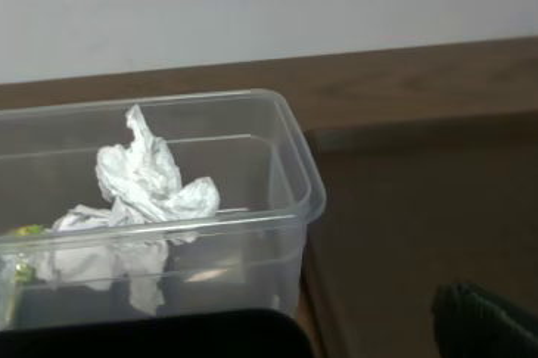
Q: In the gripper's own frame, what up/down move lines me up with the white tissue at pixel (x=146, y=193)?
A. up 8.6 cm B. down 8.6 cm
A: B. down 8.6 cm
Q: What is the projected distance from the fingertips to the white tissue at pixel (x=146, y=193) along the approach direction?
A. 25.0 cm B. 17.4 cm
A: B. 17.4 cm
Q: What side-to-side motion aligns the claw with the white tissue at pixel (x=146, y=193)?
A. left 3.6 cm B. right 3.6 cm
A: A. left 3.6 cm
